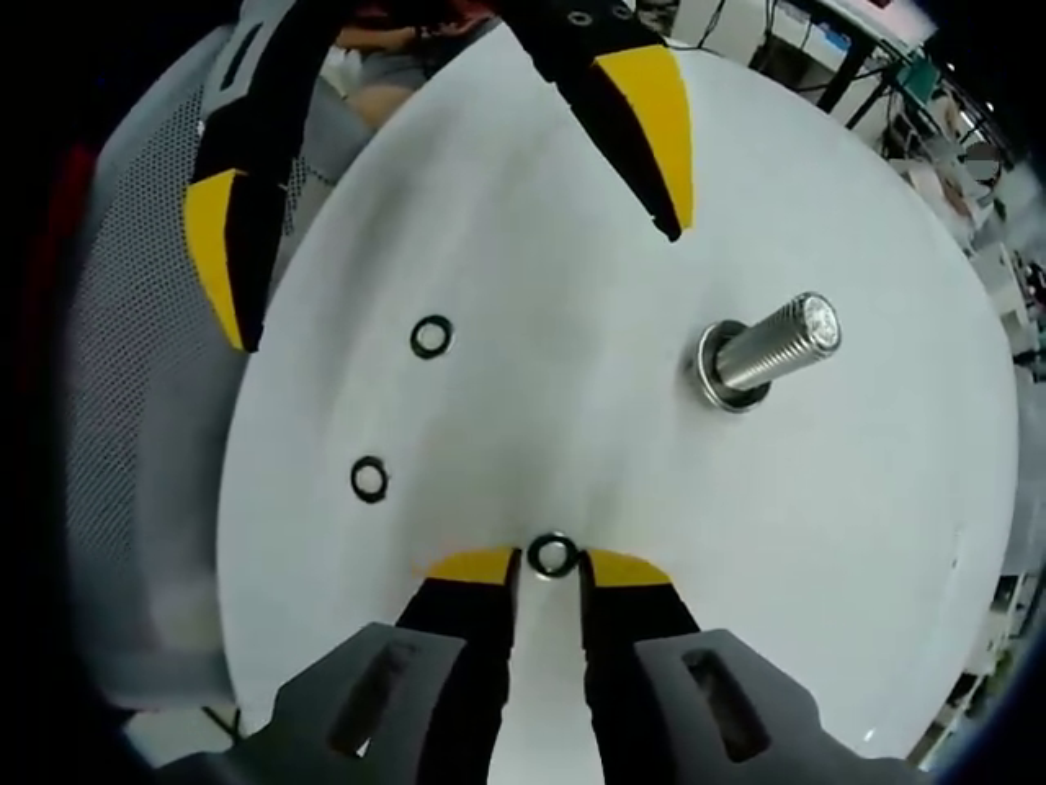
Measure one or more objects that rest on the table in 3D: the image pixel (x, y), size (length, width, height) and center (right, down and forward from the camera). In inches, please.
1. silver metal bolt: [733, 363], [1.3, 1.2, 2.6], [3.0, -0.5, 3.8] in

